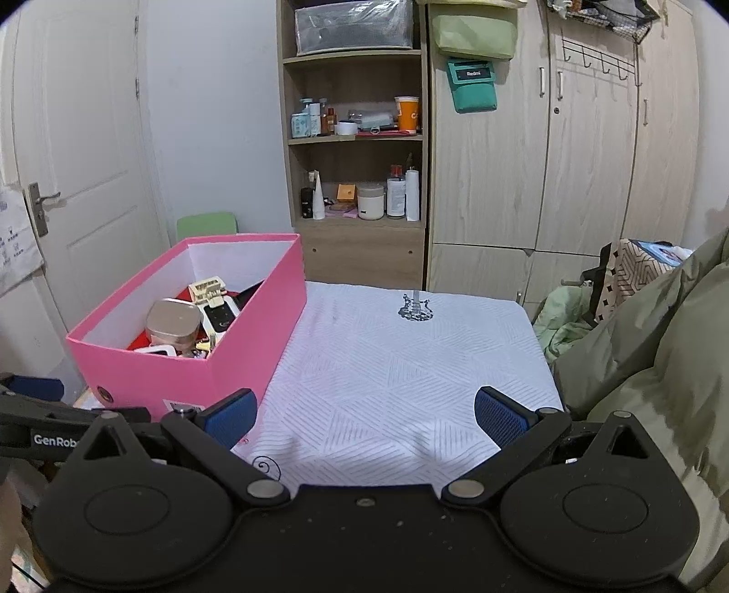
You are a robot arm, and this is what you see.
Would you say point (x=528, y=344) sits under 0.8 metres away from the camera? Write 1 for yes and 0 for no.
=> 1
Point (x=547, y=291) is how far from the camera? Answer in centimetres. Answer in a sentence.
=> From the viewpoint of this photo, point (x=547, y=291) is 119.4 centimetres away.
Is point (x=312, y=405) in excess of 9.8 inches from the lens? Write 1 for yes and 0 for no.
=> 1
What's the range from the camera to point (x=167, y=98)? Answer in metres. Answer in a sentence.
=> The z-distance from the camera to point (x=167, y=98) is 1.273 metres.
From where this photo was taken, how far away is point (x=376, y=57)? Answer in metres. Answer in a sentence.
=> Point (x=376, y=57) sits 0.935 metres from the camera.
